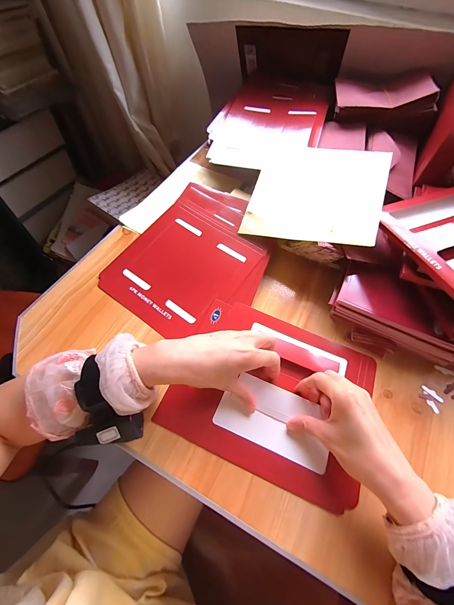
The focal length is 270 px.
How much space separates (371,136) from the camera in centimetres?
55.3

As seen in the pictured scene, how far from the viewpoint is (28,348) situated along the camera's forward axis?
0.392 metres

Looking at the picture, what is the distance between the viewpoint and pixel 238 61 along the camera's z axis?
65.1cm

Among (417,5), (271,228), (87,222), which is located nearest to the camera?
(271,228)

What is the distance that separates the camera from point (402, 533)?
0.785 feet

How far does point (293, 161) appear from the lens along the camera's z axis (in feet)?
1.731

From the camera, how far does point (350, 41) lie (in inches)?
21.88

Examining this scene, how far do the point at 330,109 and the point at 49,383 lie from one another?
27.60 inches

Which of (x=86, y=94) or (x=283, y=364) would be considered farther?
(x=86, y=94)

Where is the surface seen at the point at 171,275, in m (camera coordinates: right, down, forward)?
(-0.094, -0.045, 0.458)

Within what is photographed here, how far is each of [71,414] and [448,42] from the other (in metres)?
0.871

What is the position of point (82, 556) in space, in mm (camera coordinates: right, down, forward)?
(-198, 349, 376)

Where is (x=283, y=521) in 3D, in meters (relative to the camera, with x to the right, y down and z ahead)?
(0.062, 0.239, 0.298)

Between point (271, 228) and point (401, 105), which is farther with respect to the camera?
point (401, 105)

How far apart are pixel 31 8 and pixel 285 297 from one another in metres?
1.046

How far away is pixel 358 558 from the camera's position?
11.19 inches

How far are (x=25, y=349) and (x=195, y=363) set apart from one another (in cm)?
27.0

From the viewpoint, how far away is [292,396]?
0.360 metres

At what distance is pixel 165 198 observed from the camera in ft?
1.895

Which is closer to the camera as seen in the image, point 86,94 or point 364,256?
point 364,256

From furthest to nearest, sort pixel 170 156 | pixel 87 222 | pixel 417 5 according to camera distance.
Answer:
pixel 87 222 → pixel 170 156 → pixel 417 5

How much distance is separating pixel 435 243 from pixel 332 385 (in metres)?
0.238

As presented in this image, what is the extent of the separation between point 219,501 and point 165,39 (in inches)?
40.18
